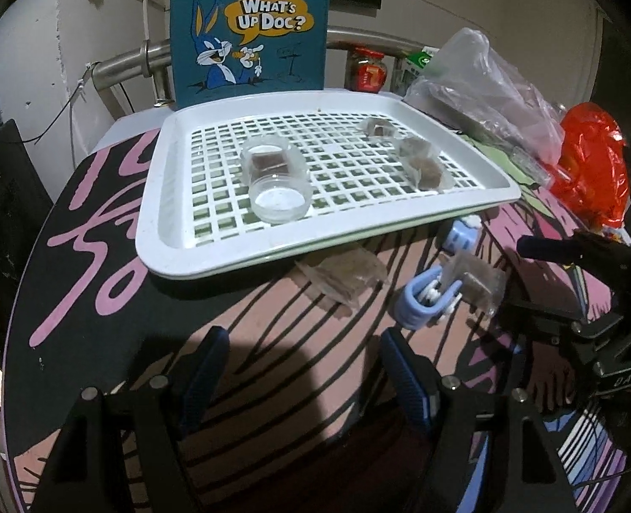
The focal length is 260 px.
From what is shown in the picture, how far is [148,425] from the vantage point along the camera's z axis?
1.88 inches

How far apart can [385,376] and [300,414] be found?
0.04 metres

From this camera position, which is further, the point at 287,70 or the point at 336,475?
the point at 287,70

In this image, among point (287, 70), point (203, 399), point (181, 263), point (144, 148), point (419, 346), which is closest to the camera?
point (203, 399)

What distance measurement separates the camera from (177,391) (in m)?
0.07

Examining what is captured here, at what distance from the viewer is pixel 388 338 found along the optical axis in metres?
0.11

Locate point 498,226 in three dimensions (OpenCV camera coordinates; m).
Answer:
(0.178, -0.029, 0.206)

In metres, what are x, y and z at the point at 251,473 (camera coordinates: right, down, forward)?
(-0.026, 0.093, 0.080)

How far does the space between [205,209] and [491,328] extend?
0.21 metres

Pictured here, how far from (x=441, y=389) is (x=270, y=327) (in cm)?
8.8

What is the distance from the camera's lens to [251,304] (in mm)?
137

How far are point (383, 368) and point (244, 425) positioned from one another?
0.07 metres

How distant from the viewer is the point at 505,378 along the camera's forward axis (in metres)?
0.11

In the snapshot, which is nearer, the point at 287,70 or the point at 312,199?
the point at 312,199

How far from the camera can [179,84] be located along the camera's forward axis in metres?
0.31

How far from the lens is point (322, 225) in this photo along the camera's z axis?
0.13 metres

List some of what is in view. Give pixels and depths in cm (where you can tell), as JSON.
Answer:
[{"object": "red bag", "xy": [591, 157]}, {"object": "white grid tray", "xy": [160, 212], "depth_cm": 12.9}, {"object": "teal tote bag", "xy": [248, 38]}, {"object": "crumpled clear plastic bag", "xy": [481, 85]}, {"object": "clear packet", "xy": [345, 273]}]

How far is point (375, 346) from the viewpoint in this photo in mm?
127
